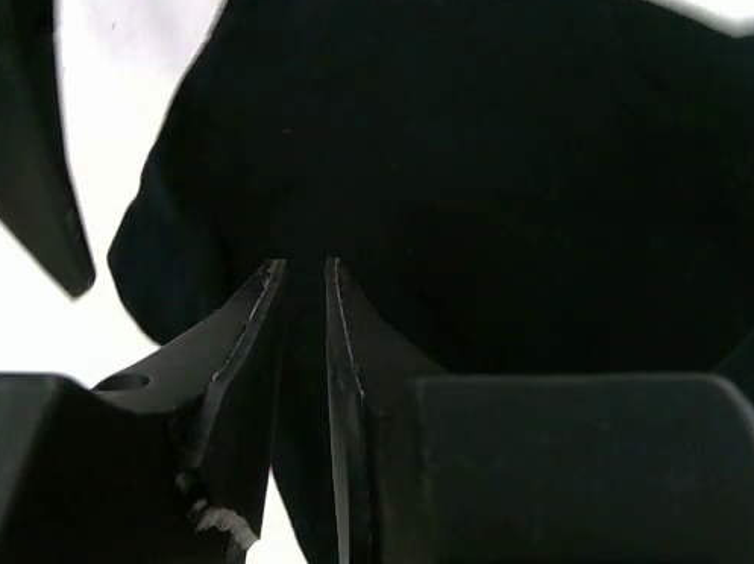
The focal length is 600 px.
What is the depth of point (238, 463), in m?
0.08
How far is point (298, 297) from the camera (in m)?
0.23
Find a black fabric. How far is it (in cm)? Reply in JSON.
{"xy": [559, 176], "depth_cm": 19.1}
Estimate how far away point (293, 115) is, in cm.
25.3
